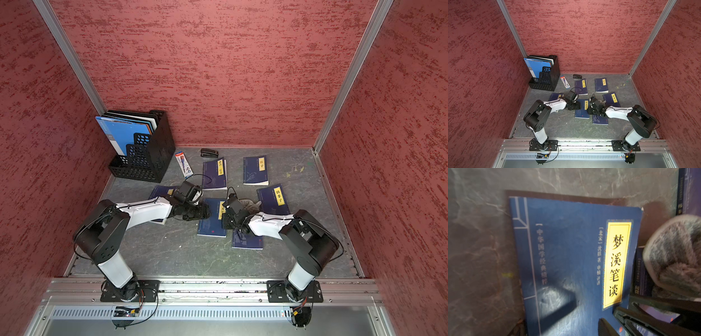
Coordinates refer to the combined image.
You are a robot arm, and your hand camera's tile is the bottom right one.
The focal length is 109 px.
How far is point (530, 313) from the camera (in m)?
0.091
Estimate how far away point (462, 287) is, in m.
0.075
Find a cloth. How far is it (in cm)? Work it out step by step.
Pixel: (680, 254)
Edge pixels: (680, 215), (680, 295)
Size in pixels = 295 - 215 = 80 px
Real size: about 9.9 cm
Depth = focal length * real size / size in pixels = 109 * 9.9 / 80 = 13.5 cm
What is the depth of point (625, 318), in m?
0.133
